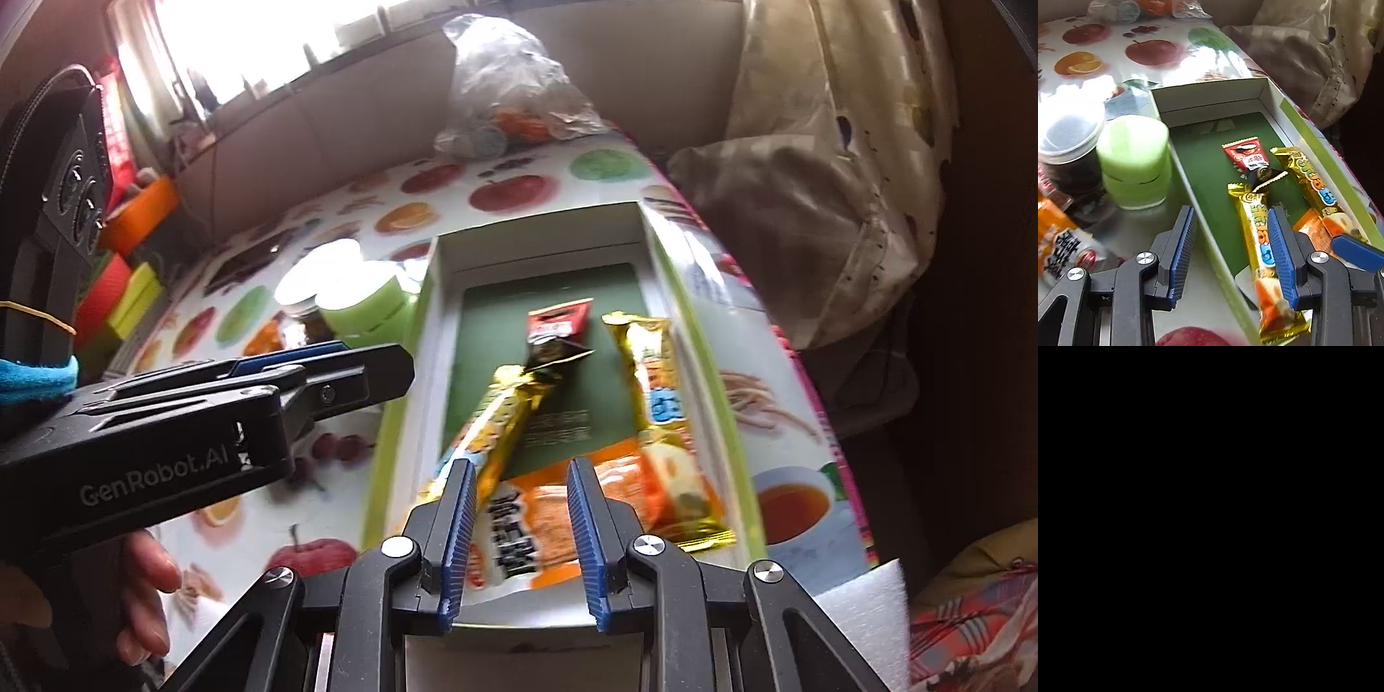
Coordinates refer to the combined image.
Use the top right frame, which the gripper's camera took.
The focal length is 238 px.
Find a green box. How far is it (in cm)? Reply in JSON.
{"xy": [1312, 132], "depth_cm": 24.2}
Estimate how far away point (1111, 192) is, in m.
0.159
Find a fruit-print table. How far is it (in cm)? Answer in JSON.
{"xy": [1084, 63], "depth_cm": 28.0}
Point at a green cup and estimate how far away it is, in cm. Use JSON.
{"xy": [1133, 171], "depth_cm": 14.2}
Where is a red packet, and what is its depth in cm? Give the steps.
Location: (1246, 156)
Endpoints: (1231, 159), (1264, 150)
Size in the image = sqrt((1264 - 1231)**2 + (159 - 150)**2) = 34 px
Actual size ~ 3.3 cm
Distance from the camera = focal length * actual size / size in the image = 238 * 3.3 / 34 = 23.1 cm
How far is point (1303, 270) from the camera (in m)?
0.073
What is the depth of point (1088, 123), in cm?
15.2
